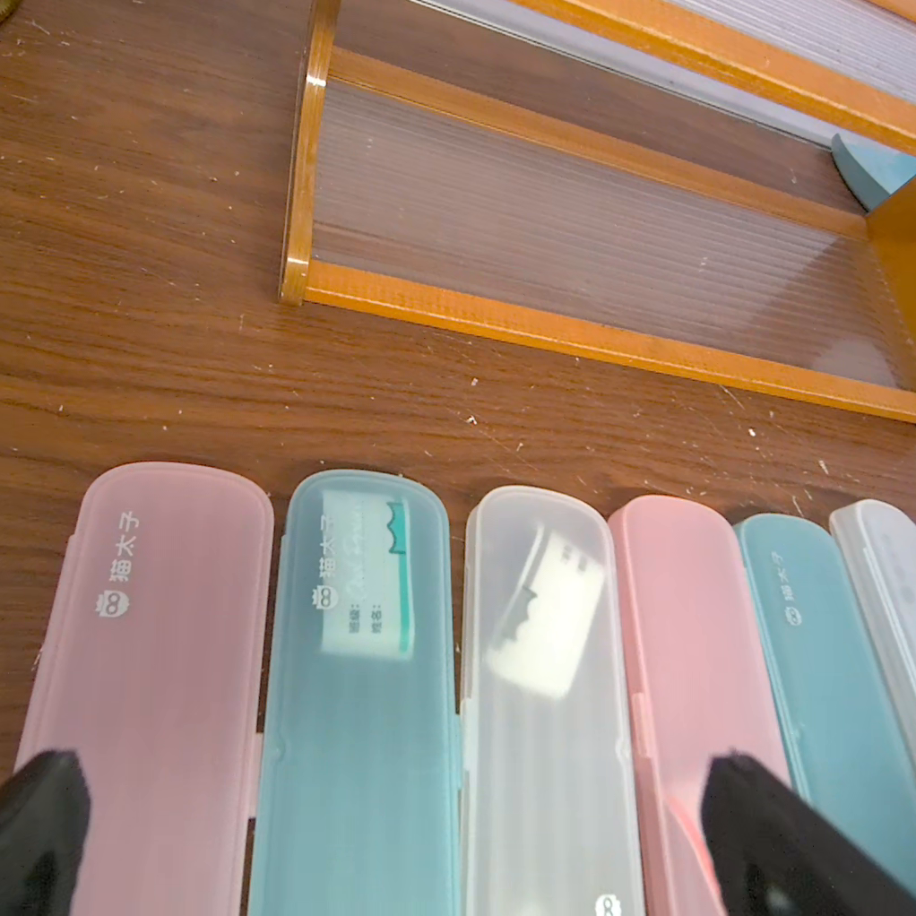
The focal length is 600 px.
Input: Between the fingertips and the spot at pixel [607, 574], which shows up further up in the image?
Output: The spot at pixel [607, 574].
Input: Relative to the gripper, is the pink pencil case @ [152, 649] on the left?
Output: Yes.
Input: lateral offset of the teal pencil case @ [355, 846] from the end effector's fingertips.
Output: 2.1 cm left.
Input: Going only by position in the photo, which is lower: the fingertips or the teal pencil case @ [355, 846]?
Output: The teal pencil case @ [355, 846].
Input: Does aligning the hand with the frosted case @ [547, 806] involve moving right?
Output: Yes.
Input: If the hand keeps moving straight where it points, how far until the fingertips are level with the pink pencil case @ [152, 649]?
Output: 10.0 cm.
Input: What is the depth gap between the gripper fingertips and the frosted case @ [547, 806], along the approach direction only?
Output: 9.0 cm.
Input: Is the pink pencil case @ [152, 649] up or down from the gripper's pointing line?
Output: Down.
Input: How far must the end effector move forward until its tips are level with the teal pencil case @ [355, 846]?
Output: 6.6 cm.
